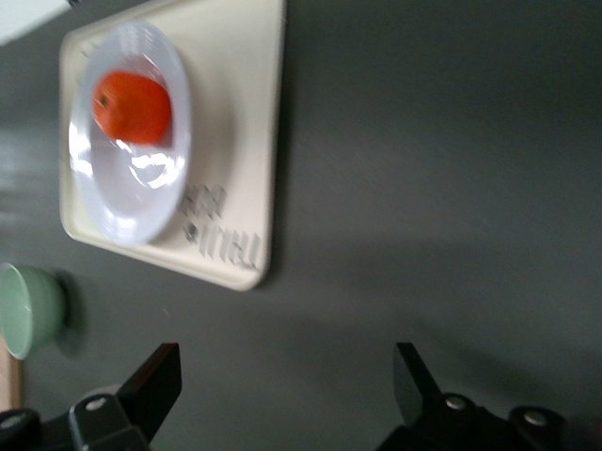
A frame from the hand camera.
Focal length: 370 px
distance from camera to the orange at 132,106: 13.2 in
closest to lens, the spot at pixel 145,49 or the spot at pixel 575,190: the spot at pixel 575,190
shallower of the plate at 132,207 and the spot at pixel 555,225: the spot at pixel 555,225
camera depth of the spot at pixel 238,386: 13.4 in
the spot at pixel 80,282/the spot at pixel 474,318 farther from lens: the spot at pixel 80,282
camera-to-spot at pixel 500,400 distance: 8.4 in
